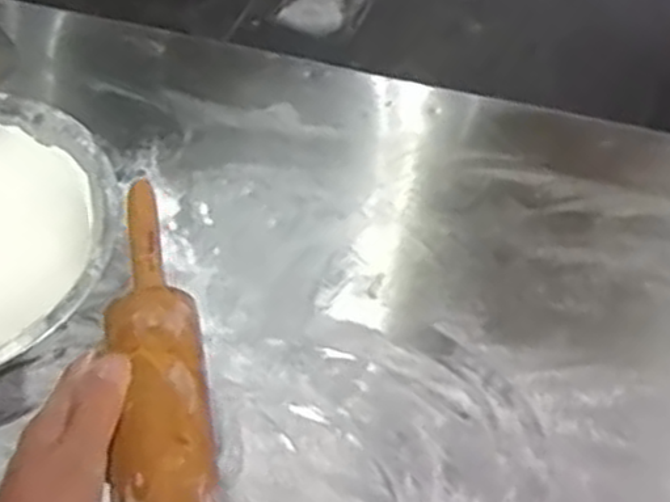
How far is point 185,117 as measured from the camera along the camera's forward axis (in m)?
0.95

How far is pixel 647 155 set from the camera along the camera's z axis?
898 mm

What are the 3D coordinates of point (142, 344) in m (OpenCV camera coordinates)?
(-0.102, 0.049, 0.502)

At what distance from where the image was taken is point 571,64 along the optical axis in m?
1.97

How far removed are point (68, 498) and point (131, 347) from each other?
0.277 feet

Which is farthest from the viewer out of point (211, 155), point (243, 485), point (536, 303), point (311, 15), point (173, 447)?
point (311, 15)

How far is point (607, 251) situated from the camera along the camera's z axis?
0.86 metres

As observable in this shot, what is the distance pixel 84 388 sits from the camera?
1.615 feet

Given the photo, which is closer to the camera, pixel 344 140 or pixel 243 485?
pixel 243 485

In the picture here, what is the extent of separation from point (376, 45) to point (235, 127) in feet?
3.91

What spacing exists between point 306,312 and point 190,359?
1.070 feet

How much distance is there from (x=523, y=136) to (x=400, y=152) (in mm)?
123

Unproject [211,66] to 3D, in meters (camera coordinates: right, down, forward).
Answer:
(-0.131, -0.197, 0.993)

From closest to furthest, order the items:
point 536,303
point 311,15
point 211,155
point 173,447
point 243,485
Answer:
1. point 173,447
2. point 243,485
3. point 536,303
4. point 211,155
5. point 311,15

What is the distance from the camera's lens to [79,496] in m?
0.46

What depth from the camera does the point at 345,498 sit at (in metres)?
0.75

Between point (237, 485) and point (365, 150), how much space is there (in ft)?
1.15

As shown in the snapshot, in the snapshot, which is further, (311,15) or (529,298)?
(311,15)

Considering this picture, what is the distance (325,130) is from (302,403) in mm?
293

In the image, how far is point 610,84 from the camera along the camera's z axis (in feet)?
6.36

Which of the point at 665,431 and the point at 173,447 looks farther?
the point at 665,431

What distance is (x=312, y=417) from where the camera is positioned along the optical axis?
78.4cm

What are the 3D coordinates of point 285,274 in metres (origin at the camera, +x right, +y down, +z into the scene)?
(-0.045, 0.021, 0.857)
